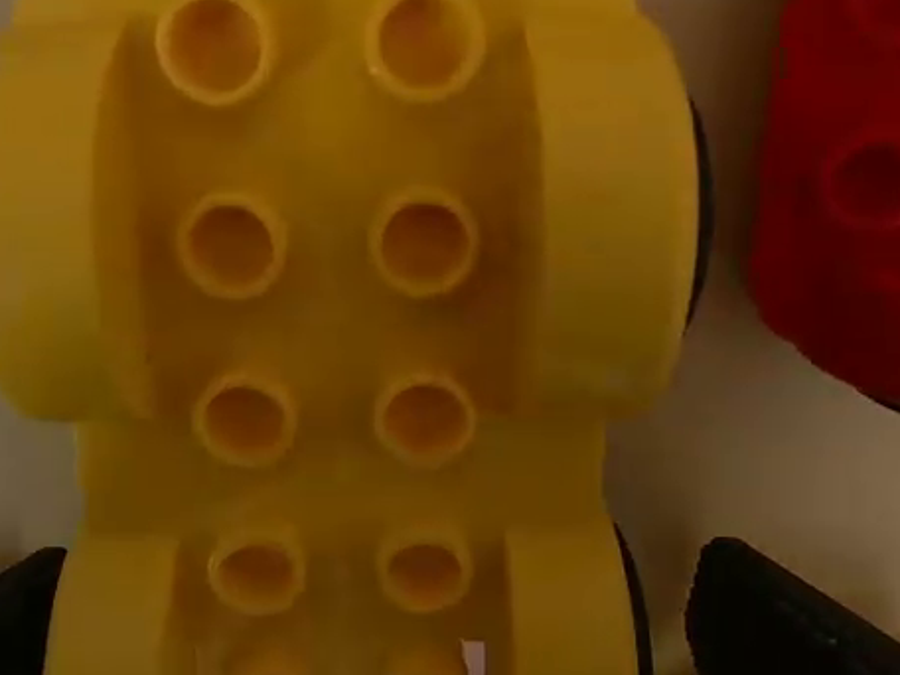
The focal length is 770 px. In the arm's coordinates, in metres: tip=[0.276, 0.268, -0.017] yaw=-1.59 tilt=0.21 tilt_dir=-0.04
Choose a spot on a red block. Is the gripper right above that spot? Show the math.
Red block: pixel (875, 265)
Where the gripper would land: (390, 586)
Error right in the picture ≈ 0.045 m
Error up in the picture ≈ 0.042 m
Picture right, in the arm's axes = (cos(yaw), sin(yaw)) = (cos(-1.59), sin(-1.59)) = (-0.019, -1.000)
Picture up, in the arm's axes = (-sin(yaw), cos(yaw)) = (1.000, -0.019)
Move = error right × picture right + error up × picture up = 0.045 × (-0.019, -1.000) + 0.042 × (1.000, -0.019) = (0.041, -0.046) m
Target = tip + move = (0.276, 0.268) + (0.041, -0.046) = (0.317, 0.222) m
Distance to move = √(0.041² + (-0.046)²) = 0.062 m
Lined up (within 0.02 m)? 0.062 ≥ 0.02, so no
